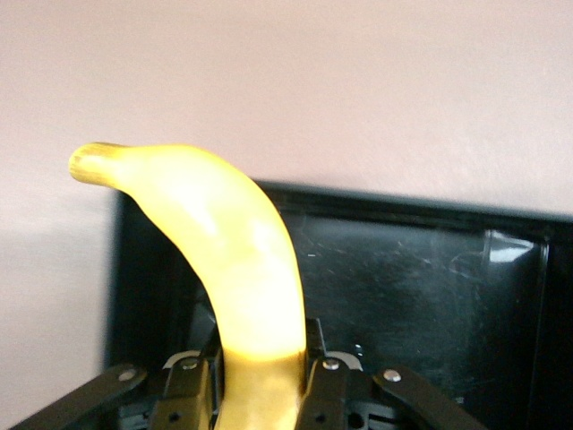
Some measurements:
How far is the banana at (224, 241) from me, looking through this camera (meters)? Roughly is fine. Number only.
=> 0.12
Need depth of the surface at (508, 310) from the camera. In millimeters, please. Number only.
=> 281
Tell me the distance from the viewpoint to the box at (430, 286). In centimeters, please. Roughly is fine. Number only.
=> 28
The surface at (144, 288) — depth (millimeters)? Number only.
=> 260
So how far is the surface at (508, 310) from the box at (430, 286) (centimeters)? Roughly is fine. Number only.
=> 7
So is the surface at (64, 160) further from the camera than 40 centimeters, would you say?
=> no
